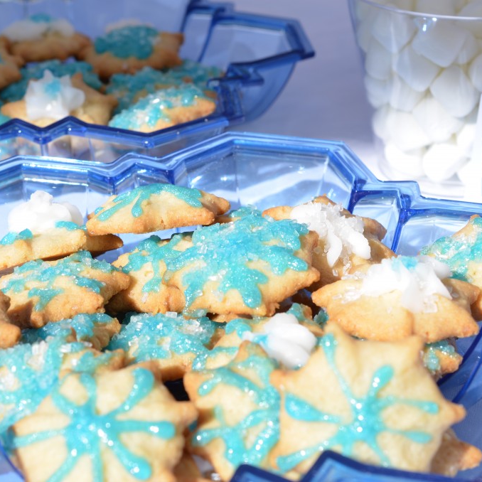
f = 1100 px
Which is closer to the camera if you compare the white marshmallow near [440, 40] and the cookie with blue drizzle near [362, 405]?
The cookie with blue drizzle

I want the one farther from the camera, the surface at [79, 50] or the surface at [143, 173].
The surface at [79, 50]

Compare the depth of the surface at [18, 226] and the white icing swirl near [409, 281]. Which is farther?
The surface at [18, 226]

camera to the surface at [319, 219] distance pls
0.431 m

